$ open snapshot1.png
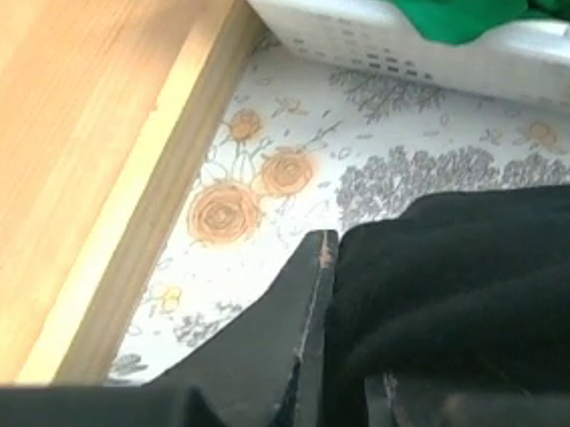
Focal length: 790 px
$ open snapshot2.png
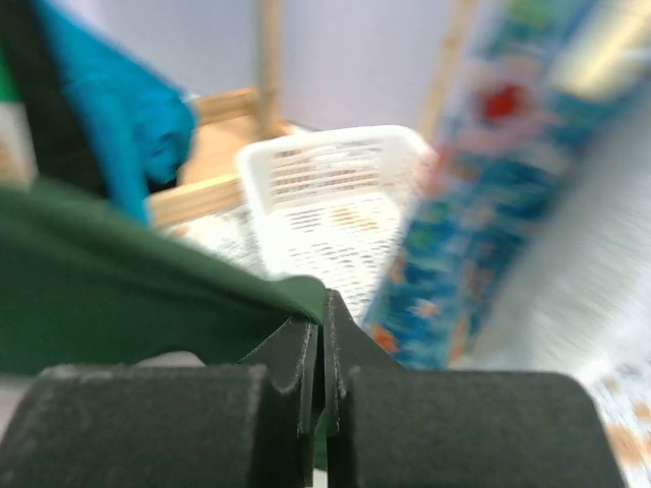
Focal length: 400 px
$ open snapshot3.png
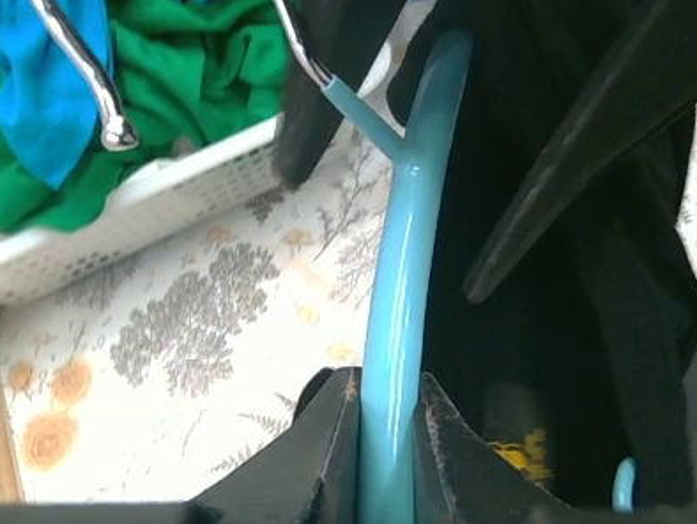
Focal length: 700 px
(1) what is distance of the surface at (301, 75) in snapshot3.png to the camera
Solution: 13.1 cm
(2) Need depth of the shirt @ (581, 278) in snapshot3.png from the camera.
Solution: 17.2 cm
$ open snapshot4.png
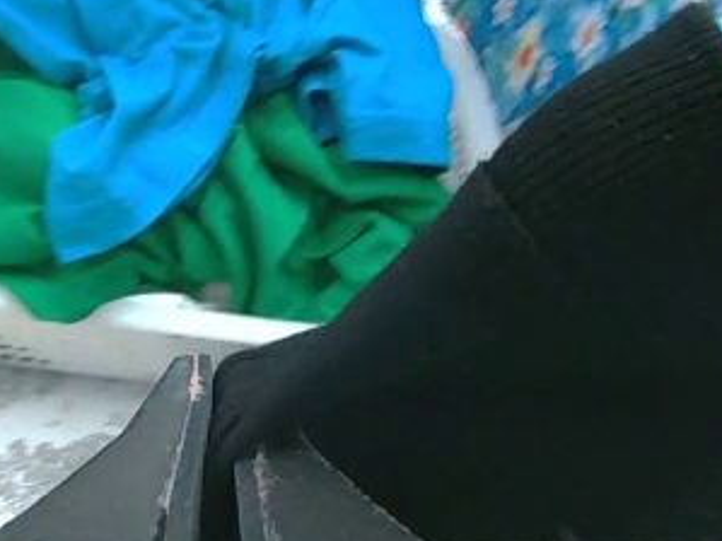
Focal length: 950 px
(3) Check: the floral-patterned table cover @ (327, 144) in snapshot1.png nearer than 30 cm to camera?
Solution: no
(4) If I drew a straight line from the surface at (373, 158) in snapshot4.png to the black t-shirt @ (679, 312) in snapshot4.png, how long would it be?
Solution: 30.1 cm
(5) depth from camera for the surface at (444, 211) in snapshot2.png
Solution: 18.1 cm
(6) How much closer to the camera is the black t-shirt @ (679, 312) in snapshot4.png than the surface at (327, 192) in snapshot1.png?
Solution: 30.8 cm
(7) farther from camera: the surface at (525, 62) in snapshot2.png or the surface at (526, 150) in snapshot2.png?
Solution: the surface at (526, 150) in snapshot2.png
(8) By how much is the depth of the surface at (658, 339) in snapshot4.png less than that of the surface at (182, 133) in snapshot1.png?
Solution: 28.2 cm
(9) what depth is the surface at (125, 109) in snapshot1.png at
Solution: 45.6 cm
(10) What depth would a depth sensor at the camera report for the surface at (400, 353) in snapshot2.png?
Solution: 26.5 cm
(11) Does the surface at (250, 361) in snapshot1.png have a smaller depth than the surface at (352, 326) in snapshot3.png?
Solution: yes
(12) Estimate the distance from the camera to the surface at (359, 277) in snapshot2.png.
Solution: 53.3 cm
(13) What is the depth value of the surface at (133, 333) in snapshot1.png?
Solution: 40.6 cm
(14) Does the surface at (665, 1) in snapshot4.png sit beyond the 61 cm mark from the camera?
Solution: no
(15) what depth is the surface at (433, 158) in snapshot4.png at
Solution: 42.6 cm
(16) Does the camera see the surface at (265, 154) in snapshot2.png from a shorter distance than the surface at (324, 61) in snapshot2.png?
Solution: yes
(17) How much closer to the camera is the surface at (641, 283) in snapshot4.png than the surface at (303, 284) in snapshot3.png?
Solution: 37.7 cm
